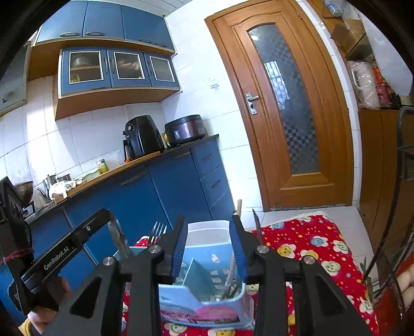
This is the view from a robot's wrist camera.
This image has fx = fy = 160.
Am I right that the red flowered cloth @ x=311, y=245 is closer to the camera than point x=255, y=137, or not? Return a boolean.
true
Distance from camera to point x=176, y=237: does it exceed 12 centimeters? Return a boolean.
false
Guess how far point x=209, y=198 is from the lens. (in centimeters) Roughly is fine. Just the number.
122
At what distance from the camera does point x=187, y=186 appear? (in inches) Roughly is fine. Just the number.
40
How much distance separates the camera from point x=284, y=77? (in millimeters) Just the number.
900
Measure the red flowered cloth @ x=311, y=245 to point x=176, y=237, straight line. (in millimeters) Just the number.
296
